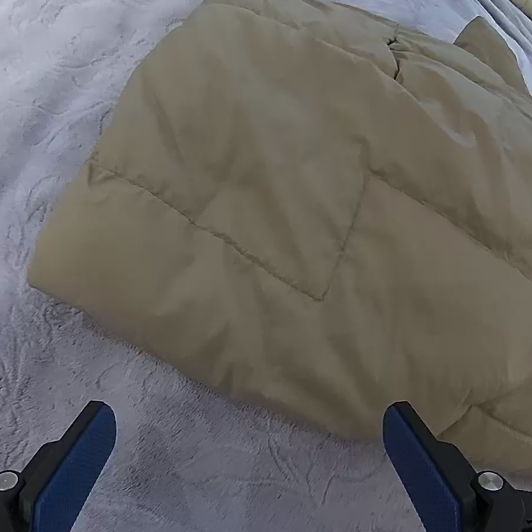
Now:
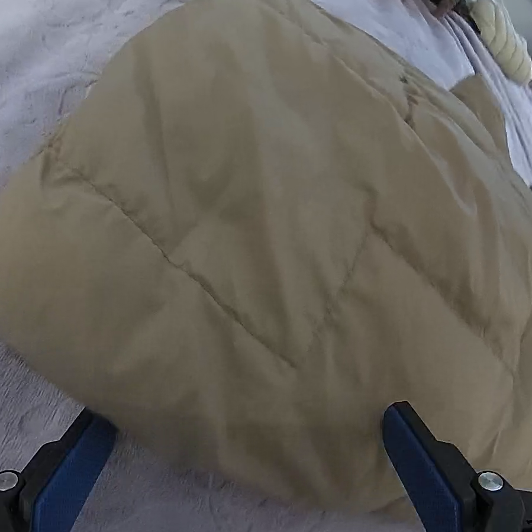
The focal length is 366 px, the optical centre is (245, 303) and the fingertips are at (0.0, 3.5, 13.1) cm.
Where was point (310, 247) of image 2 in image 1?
[315, 197]
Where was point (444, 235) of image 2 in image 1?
[440, 166]
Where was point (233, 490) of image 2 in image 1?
[291, 430]
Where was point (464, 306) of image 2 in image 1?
[477, 229]
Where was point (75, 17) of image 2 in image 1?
[96, 55]
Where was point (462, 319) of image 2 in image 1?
[480, 243]
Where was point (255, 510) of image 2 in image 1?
[314, 450]
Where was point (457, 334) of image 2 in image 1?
[476, 256]
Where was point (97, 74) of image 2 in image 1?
[119, 97]
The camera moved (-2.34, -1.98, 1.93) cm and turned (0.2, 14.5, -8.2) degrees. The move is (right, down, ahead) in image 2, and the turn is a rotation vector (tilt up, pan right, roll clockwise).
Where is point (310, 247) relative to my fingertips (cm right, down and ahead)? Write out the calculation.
Match in image 1: (315, 197)
Lens distortion: small
Without the rotation = (315, 197) rotated by (-0.2, -14.5, 8.2) degrees = (236, 205)
Shift in x = 236 - 310 = -74 px
Pixels from centre = 236 - 245 = -9 px
Depth = (focal length * move right - pixels from centre * move ahead) / shift = (366 * (-2.34) - (-9) * 1.93) / (-74) = (-856.44 - (-17.37)) / (-74) = -839.07 / (-74) = 11.3 cm
Right of the camera = (x - centre x) * depth / focal length = (310 - 245) * 11.3 / 366 = 2.0 cm
Down from the camera = (y - centre y) * depth / focal length = (247 - 303) * 11.3 / 366 = -1.7 cm
Offset = (right, down, depth) - fingertips = (2.0, -1.7, 11.3) - (0.0, 3.5, 13.1) = (2.0, -5.2, -1.8) cm
Would the fingertips close on that exact spot? no
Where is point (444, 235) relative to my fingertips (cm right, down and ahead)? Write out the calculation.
Match in image 1: (440, 166)
Lens distortion: too large to triangulate
Depth ≈ 13.7 cm
Right of the camera ≈ 8.4 cm
Down from the camera ≈ -2.9 cm
Offset = (right, down, depth) - fingertips = (8.4, -2.9, 13.7) - (0.0, 3.5, 13.1) = (8.4, -6.4, 0.6) cm
Would the fingertips close on that exact spot? no
